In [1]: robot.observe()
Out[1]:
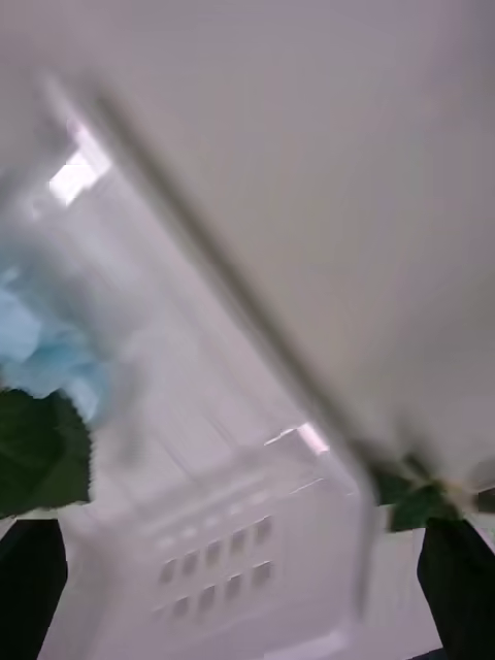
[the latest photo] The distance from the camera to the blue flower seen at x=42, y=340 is 9.3 inches.
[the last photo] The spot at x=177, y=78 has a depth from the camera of 9.5 inches.
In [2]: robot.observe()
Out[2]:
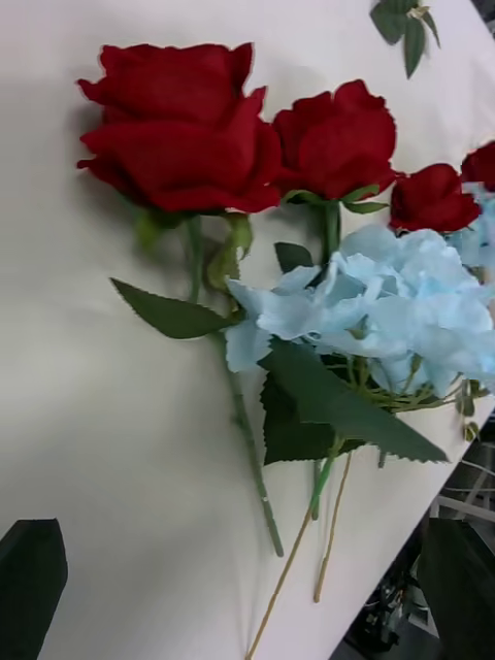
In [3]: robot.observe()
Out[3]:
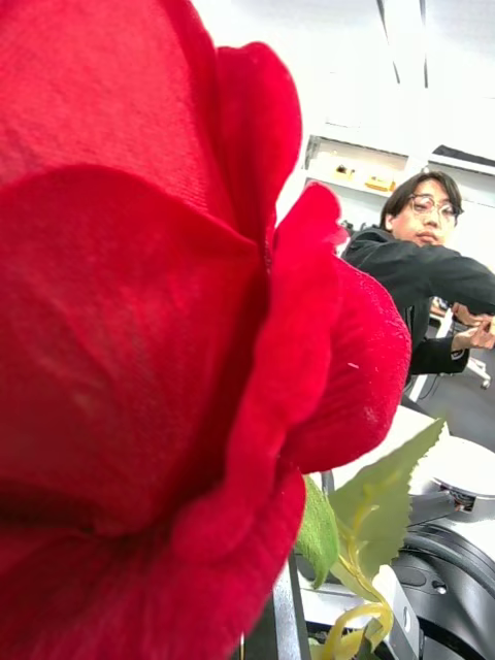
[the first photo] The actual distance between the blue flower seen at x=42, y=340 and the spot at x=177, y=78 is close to 6.9 inches.
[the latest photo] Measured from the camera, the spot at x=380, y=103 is 187.8 inches away.
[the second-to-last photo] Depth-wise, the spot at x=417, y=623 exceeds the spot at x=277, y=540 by 96.4 inches.
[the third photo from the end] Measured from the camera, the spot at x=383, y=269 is 10.6 inches away.
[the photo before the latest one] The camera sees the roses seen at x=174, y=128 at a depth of 5.3 inches.
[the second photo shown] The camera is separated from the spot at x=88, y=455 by 7.2 inches.
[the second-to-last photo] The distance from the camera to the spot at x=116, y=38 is 7.1 inches.
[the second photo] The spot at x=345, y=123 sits 8.8 inches from the camera.
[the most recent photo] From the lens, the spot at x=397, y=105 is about 186.4 inches away.
